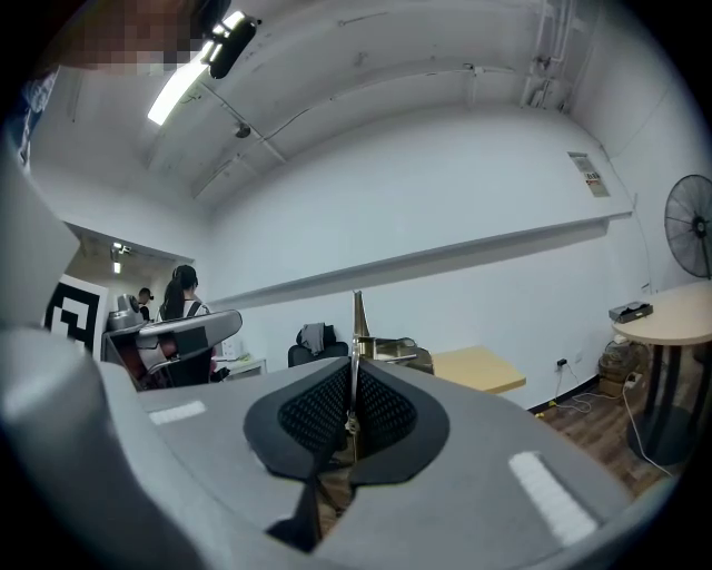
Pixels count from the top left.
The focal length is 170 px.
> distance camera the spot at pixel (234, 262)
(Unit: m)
approximately 1.856 m
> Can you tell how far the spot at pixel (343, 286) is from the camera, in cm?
approximately 150.3 cm
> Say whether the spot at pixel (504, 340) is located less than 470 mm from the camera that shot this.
no
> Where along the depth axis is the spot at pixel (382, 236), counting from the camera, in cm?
approximately 126.7 cm
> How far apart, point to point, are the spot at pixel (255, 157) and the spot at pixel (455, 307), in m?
approximately 2.785 m
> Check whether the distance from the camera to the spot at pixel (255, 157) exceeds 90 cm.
yes
